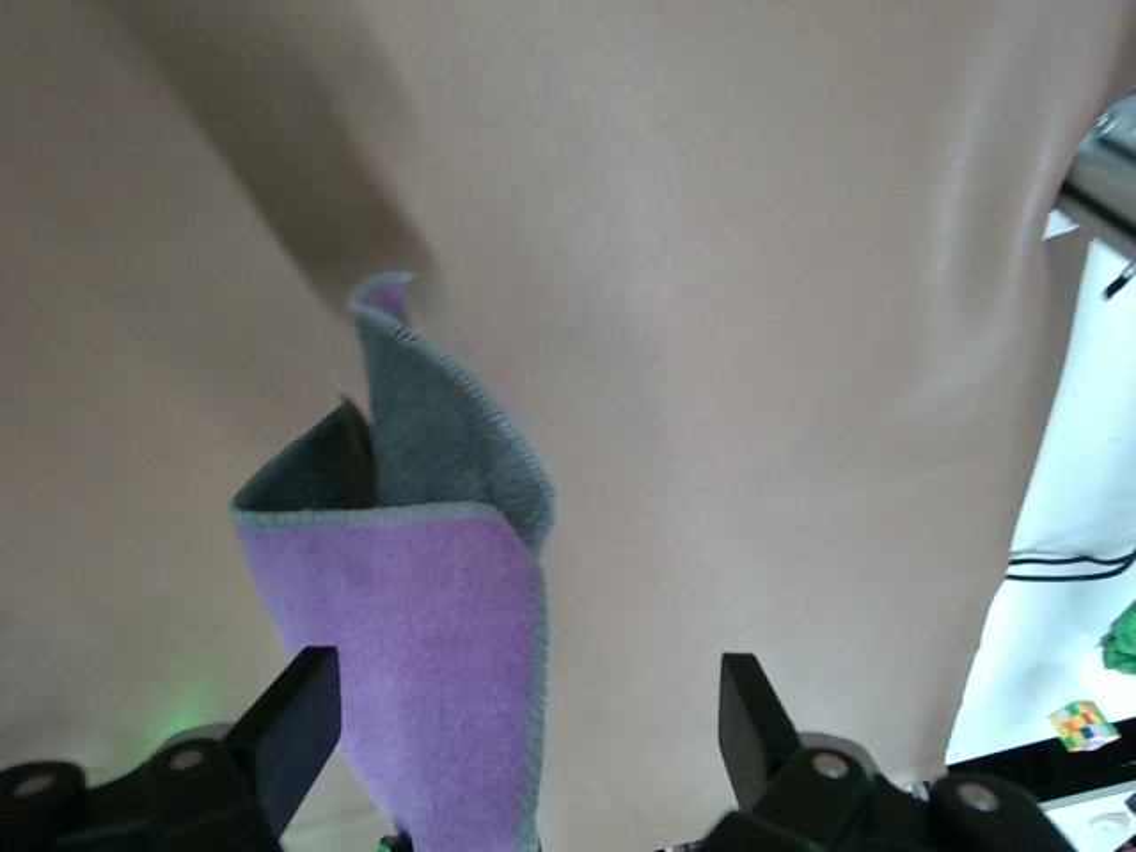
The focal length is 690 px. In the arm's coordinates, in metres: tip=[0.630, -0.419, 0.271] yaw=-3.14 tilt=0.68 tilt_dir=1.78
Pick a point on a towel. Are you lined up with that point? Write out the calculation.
Towel: pixel (396, 531)
Spot straight below the gripper: (514, 574)
Error right in the image ≈ -0.031 m
Error up in the image ≈ 0.006 m
Image right, in the arm's axes = (cos(yaw), sin(yaw)) = (cos(-3.14), sin(-3.14)) = (-1.000, -0.002)
Image up, in the arm's axes = (-sin(yaw), cos(yaw)) = (0.002, -1.000)
Move = error right · image right + error up · image up = -0.031 · (-1.000, -0.002) + 0.006 · (0.002, -1.000) = (0.031, -0.006) m
New position = tip + move = (0.630, -0.419) + (0.031, -0.006) = (0.661, -0.425) m
Distance to move = √(0.031² + (-0.006)²) = 0.032 m
Lined up (within 0.02 m)? 0.032 ≥ 0.02, so no
